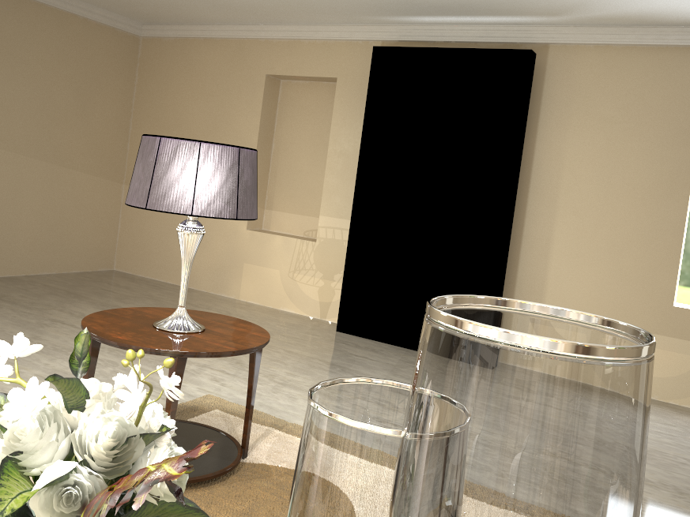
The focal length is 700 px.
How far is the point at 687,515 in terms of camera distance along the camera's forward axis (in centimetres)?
281

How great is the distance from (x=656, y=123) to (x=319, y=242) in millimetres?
2611

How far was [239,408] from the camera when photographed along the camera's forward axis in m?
3.29

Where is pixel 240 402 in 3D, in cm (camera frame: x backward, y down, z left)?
(-341, 69, 50)

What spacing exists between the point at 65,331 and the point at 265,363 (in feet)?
4.09

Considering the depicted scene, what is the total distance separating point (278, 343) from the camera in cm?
468

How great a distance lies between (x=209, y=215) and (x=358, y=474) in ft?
5.16

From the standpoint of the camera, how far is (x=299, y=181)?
599 centimetres

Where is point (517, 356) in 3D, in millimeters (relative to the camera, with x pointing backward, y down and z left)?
(-642, 88, -156)

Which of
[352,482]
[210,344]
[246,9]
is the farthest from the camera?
[246,9]

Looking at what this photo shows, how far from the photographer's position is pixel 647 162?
4483mm

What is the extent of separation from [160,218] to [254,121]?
4.35 ft

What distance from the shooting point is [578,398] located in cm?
63

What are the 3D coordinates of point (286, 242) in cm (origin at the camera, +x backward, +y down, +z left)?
(-580, -13, 49)

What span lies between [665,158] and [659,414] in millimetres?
1583

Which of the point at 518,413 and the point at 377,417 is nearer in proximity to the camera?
the point at 518,413

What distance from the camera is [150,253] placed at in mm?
6511

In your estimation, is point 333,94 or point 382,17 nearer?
point 382,17

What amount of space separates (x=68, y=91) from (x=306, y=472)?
5.74m

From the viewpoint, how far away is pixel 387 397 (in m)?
1.10

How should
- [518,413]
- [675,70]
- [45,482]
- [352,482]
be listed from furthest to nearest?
[675,70] > [45,482] > [352,482] > [518,413]

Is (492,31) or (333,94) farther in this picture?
(333,94)

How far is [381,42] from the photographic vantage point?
5333 millimetres
